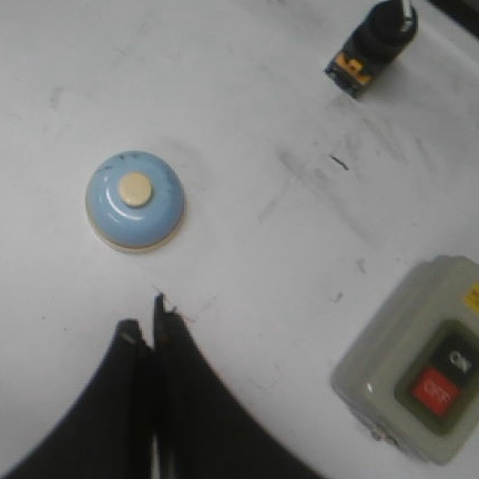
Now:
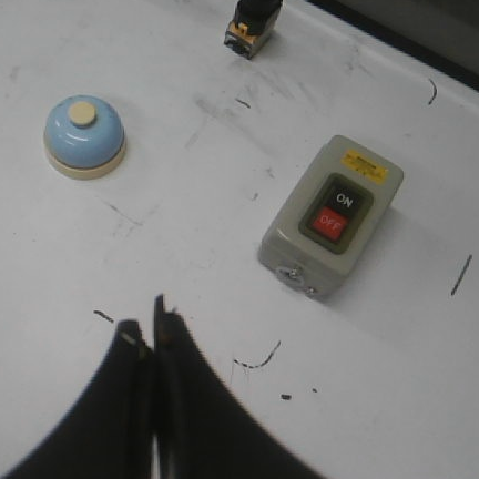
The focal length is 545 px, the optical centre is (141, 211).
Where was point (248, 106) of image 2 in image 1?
[346, 168]
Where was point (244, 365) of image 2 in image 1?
out of view
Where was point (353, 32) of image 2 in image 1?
out of view
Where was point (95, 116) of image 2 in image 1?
[151, 195]
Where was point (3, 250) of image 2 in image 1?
[27, 339]
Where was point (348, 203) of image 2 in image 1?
[464, 367]
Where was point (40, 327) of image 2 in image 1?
hidden
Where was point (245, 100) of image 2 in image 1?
[342, 158]
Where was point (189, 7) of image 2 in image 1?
[286, 12]
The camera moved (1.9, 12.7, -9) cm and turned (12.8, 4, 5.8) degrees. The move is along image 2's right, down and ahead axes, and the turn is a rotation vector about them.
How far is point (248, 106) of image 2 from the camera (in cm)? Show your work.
Match in image 1: (346, 168)
Lens distortion: small
Corrected for the turn = (346, 168) rotated by (-12.8, -4, -5.8) degrees = (305, 271)
Shift in y = 271 - 106 = 165 px
Pixels from centre = 271 - 211 = 60 px
Depth = (focal length · move down - pixels from centre · move ahead) / shift = (545 · 12.7 - 60 · (-9)) / 165 = (6921.5 - (-540)) / 165 = 7461.5 / 165 = 45.2 cm
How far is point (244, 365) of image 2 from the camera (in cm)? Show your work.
Match in image 1: out of view, so can't triangulate
Estimated depth ≈ 36.4 cm
